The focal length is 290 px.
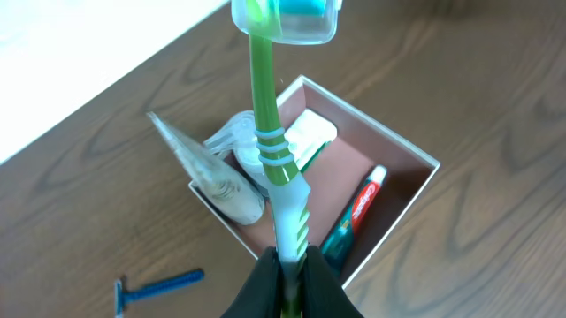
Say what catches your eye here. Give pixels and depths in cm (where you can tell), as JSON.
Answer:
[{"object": "clear plastic pouch", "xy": [208, 168]}, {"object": "blue disposable razor", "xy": [164, 284], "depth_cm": 36.6}, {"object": "small green-and-white carton", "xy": [309, 136], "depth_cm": 38.7}]

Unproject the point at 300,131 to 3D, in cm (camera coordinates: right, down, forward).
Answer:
(2.1, -3.9, 39.2)

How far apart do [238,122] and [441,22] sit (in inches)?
16.48

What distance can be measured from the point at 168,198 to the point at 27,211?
233mm

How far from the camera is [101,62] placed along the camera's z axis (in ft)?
1.576

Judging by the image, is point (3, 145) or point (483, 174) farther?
point (3, 145)

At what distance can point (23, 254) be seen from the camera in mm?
414

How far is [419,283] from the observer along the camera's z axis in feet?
1.071

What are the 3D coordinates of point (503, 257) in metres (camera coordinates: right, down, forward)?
(0.250, 0.112, 0.325)

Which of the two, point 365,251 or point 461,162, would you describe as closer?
point 365,251

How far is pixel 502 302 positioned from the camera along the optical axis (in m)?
0.308

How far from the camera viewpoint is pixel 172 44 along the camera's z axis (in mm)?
542

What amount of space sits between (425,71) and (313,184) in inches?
9.83

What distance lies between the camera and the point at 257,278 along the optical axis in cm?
7.4

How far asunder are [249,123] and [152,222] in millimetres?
251

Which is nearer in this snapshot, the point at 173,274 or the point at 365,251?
the point at 365,251

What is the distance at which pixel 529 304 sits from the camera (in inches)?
11.98

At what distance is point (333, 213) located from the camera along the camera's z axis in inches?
14.50
